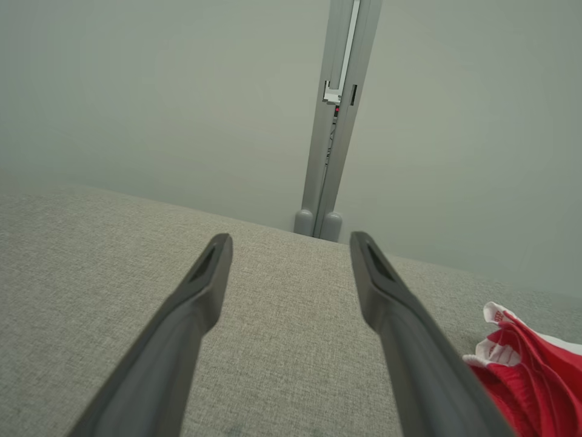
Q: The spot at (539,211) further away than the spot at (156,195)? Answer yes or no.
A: no
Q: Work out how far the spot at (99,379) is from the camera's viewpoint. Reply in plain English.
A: The camera is 169 mm from the spot at (99,379).
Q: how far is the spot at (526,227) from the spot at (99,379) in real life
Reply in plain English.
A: Somewhere around 675 mm.
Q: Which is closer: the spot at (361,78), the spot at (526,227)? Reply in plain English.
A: The spot at (361,78) is the nearer one.
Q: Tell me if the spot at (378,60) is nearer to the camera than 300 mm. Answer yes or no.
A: no
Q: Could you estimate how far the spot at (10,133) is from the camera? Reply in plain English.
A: Around 626 mm.
